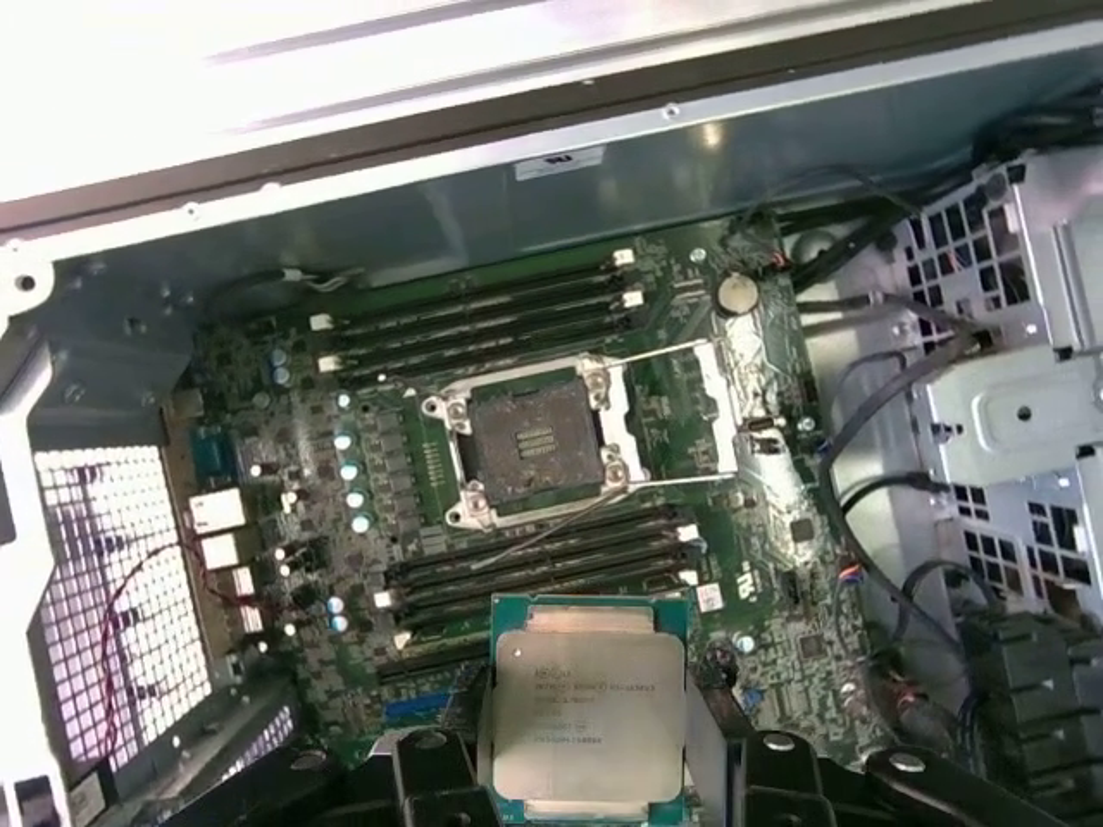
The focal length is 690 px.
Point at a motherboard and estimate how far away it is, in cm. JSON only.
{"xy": [583, 421], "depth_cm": 33.9}
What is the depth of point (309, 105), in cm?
35.6
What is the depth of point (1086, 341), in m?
0.265
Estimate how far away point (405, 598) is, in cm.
33.1
